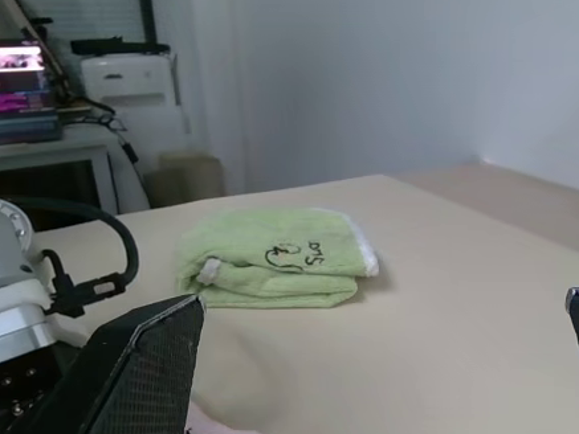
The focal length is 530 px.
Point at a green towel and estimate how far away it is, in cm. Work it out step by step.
Position in the image: (266, 258)
Edges: (178, 258), (375, 258)
Span in the image = 375 − 178 = 197 px
True span ≈ 16.6 cm
Distance from the camera = focal length × true span ÷ span in the image = 530 × 16.6 ÷ 197 = 44.7 cm
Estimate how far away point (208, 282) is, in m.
0.427
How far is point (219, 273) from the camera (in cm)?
42.6
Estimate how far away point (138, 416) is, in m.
0.070
